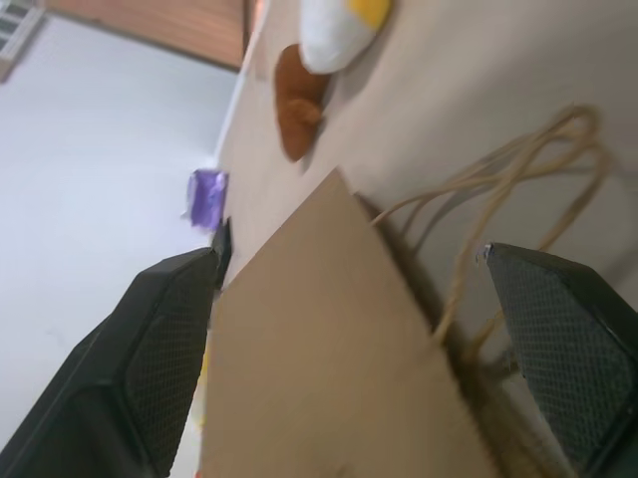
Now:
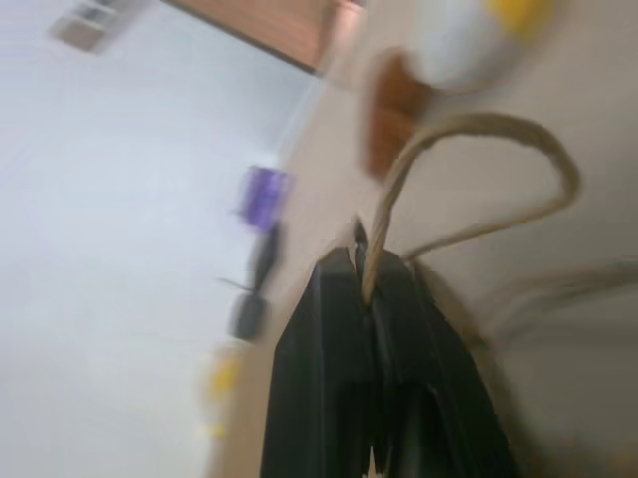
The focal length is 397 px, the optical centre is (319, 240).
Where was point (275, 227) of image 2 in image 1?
[224, 223]
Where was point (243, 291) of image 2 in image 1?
hidden
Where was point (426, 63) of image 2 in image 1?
[311, 54]
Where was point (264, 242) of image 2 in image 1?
[220, 238]
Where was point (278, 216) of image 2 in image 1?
[226, 213]
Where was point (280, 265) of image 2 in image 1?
[234, 256]
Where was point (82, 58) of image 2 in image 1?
out of view
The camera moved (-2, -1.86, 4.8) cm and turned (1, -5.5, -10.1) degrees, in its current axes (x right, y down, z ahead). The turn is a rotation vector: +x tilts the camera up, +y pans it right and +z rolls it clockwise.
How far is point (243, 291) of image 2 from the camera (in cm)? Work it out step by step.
In image 1: hidden, so can't triangulate
Depth by eye ≈ 77.4 cm
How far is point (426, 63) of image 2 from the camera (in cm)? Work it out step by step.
In image 1: (311, 54)
Lens distortion: small
Without the rotation = (311, 54) rotated by (-1, 5.5, 10.1) degrees = (381, 66)
Disparity in x = 381 - 426 = -45 px
Pixels from centre = 381 - 319 = 62 px
Depth = (focal length · move right - pixels from centre · move ahead) / disparity = (397 · (-2) - 62 · 4.8) / (-45) = (-794 - 297.6) / (-45) = -1091.6 / (-45) = 24.3 cm
